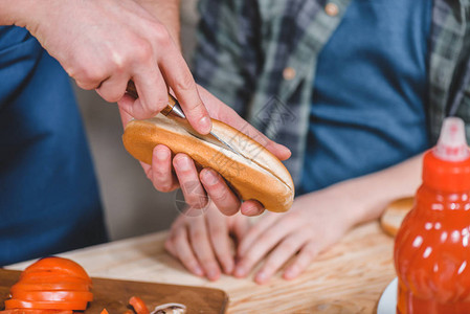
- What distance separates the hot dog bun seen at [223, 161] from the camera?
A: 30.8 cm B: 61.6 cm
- B
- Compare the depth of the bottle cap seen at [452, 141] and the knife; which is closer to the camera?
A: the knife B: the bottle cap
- B
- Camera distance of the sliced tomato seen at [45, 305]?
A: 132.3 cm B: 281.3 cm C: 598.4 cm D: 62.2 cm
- D
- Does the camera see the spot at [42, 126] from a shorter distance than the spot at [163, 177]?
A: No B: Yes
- A
